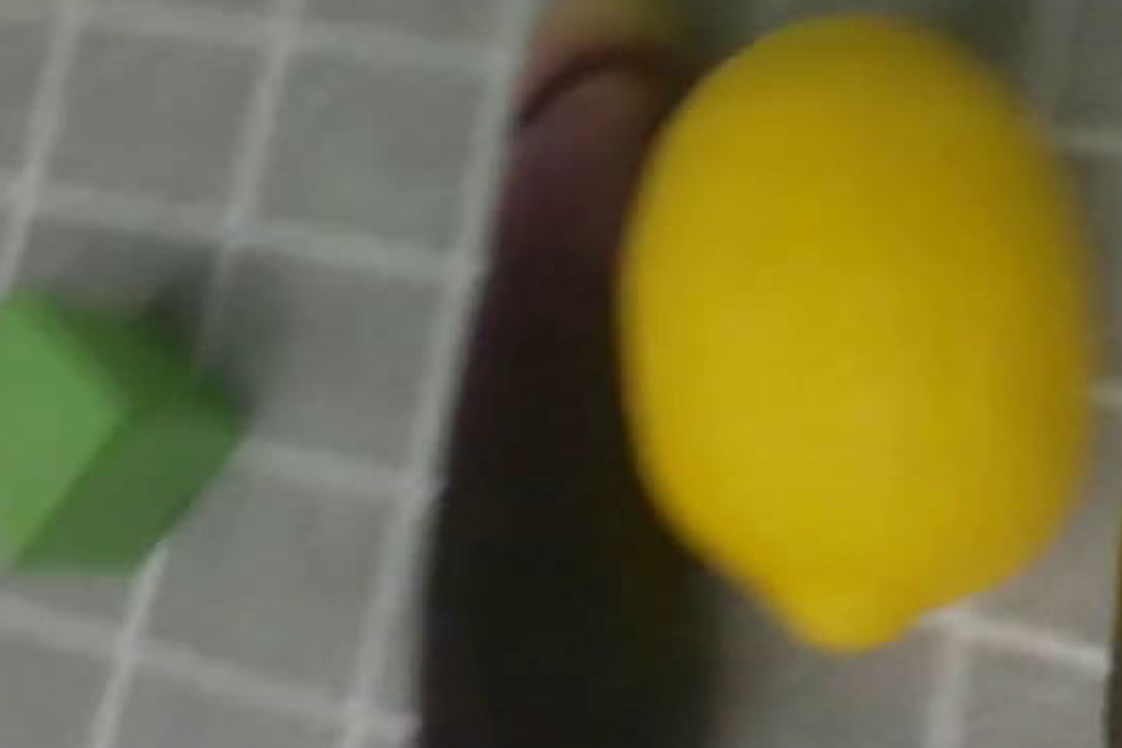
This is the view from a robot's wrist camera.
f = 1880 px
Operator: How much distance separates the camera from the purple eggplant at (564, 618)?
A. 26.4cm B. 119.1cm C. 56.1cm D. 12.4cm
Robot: A.
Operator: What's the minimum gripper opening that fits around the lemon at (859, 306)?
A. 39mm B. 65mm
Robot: B.
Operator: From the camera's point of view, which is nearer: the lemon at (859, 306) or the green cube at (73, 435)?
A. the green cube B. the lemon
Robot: B.
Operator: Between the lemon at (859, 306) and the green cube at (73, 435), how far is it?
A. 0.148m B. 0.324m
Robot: A.
